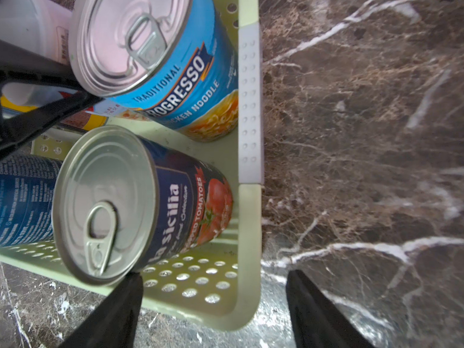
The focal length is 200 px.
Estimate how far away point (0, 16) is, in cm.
13.8
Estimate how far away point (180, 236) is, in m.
0.111
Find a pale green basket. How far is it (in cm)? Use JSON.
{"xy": [202, 286], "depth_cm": 12.7}
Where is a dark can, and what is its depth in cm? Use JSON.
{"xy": [143, 203], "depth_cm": 9.4}
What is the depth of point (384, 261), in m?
0.139
